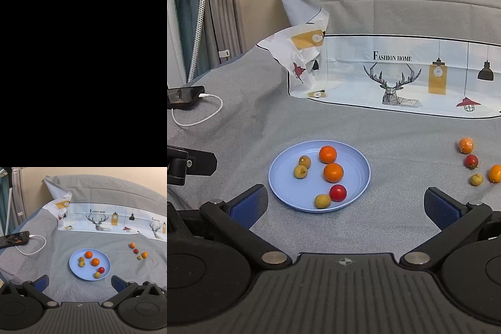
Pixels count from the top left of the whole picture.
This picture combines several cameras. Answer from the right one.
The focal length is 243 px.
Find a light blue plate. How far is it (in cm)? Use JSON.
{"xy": [283, 185], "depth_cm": 45.2}
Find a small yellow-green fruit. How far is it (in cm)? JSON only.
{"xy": [476, 179], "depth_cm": 43.6}
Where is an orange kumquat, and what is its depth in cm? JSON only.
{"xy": [496, 173], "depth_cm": 43.5}
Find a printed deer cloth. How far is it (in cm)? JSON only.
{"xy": [445, 78], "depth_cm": 73.8}
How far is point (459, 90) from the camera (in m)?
0.74
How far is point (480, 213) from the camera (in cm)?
7.8
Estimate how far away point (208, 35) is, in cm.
86.5
